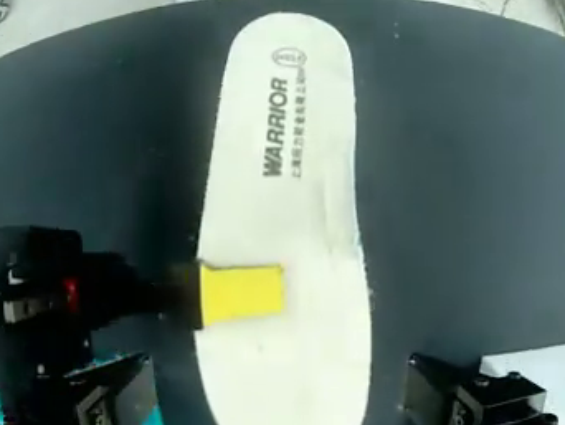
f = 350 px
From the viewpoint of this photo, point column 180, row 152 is 13.0 inches away.
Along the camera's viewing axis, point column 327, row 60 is 6.7 inches out.
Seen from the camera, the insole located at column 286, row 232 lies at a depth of 6.3 inches.
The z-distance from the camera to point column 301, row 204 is 6.3 inches.
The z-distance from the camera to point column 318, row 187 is 6.4 inches.
